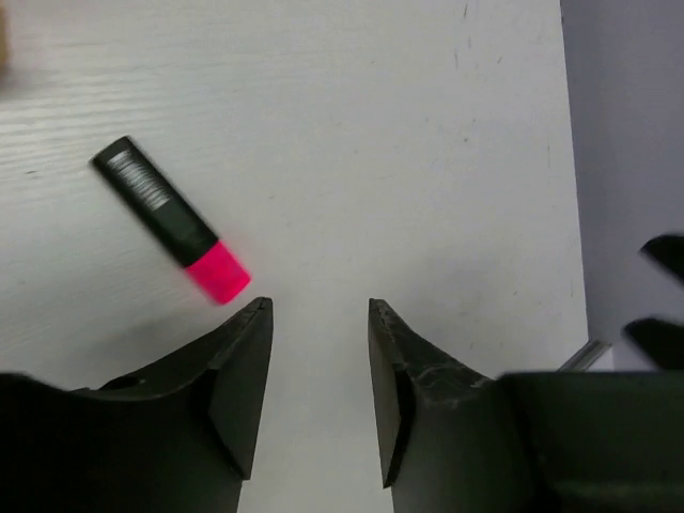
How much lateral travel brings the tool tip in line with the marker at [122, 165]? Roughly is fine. Left: 10 centimetres
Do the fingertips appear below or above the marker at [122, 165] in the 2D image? Below
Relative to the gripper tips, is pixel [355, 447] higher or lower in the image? Lower
